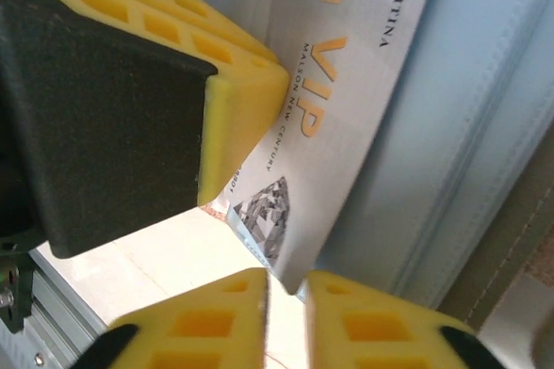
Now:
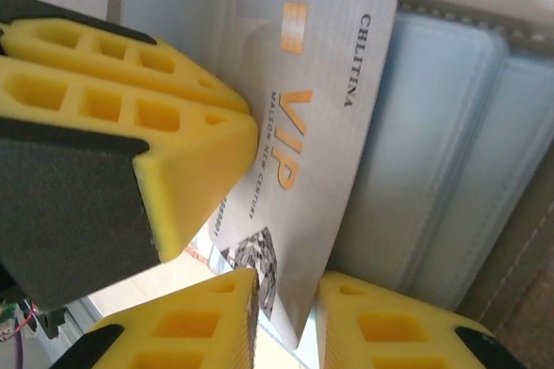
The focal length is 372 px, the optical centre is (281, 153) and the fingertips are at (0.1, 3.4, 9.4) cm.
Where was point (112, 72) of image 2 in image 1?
[158, 4]
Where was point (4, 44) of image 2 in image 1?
out of view
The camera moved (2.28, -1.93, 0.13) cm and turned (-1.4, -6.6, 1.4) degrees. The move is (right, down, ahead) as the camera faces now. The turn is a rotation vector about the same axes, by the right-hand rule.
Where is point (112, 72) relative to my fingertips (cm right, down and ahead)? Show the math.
Same point in image 1: (158, 4)
Lens distortion: small
Corrected for the turn = (158, 4) rotated by (1.4, 6.6, -1.4) degrees = (199, 1)
Shift in x = 199 - 112 = 87 px
Pixels from centre = 199 - 281 = -82 px
Depth = (focal length * move right - pixels from centre * move ahead) / shift = (372 * 2.28 - (-82) * 0.13) / 87 = (848.16 - (-10.66)) / 87 = 858.82 / 87 = 9.9 cm
Right of the camera = (x - centre x) * depth / focal length = (112 - 281) * 9.9 / 372 = -4.5 cm
Down from the camera = (y - centre y) * depth / focal length = (72 - 153) * 9.9 / 372 = -2.2 cm
Offset = (right, down, depth) - fingertips = (-4.5, -2.2, 9.9) - (0.1, 3.4, 9.4) = (-4.6, -5.6, 0.5) cm
Is that point where the fingertips would close? no
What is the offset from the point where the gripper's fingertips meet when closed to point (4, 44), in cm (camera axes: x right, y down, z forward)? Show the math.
Same point in image 1: out of view, so can't triangulate
Estimated depth ~ 8.1 cm
Right of the camera = (x - centre x) * depth / focal length = (4 - 281) * 8.1 / 372 = -6.0 cm
Down from the camera = (y - centre y) * depth / focal length = (44 - 153) * 8.1 / 372 = -2.4 cm
Offset = (right, down, depth) - fingertips = (-6.0, -2.4, 8.1) - (0.1, 3.4, 9.4) = (-6.1, -5.8, -1.3) cm
Is that point where the fingertips would close? no
